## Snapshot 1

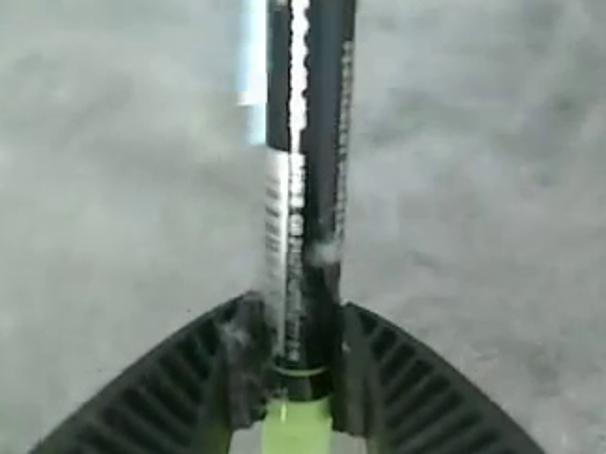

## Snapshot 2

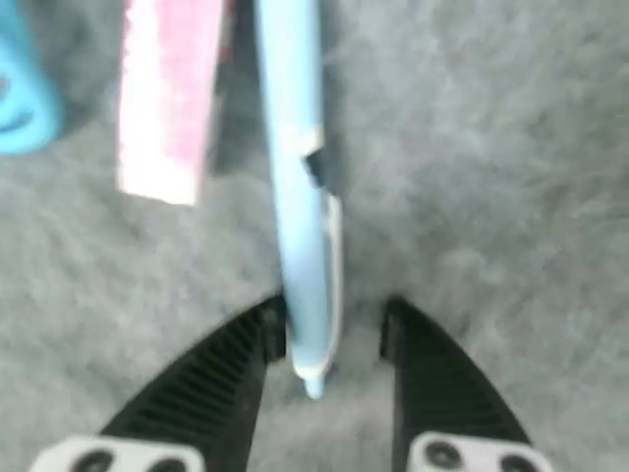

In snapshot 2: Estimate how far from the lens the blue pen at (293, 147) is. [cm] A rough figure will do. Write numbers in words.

ten centimetres

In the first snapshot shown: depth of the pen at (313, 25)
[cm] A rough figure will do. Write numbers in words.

eleven centimetres

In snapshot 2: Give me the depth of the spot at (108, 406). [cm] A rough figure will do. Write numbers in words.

fourteen centimetres

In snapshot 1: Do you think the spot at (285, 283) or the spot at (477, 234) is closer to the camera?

the spot at (285, 283)

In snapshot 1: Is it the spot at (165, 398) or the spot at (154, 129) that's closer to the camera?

the spot at (165, 398)

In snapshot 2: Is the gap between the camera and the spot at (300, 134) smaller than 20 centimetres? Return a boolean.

true

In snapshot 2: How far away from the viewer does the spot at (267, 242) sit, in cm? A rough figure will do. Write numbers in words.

eleven centimetres

